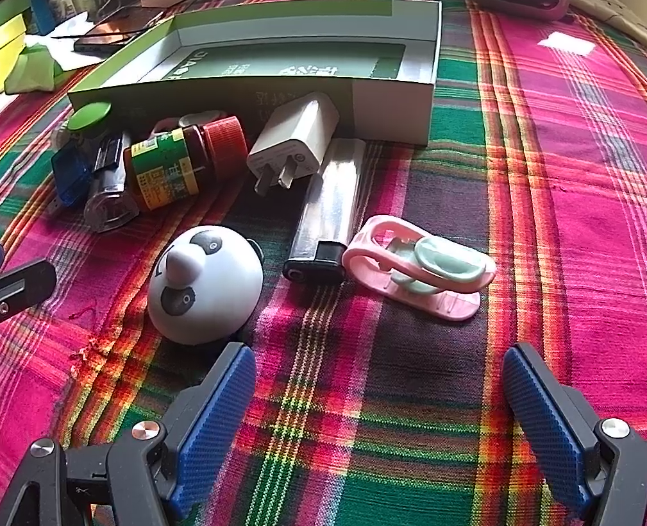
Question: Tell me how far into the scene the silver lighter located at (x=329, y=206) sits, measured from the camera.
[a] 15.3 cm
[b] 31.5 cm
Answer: a

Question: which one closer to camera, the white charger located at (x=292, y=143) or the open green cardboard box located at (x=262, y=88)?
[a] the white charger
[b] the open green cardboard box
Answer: a

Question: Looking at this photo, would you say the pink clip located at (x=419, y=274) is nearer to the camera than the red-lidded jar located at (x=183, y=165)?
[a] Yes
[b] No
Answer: a

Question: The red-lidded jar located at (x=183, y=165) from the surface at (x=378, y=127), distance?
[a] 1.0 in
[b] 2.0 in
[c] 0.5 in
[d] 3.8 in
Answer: d

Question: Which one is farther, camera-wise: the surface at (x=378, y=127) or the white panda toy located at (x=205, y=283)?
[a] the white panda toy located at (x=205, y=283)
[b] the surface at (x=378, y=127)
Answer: b

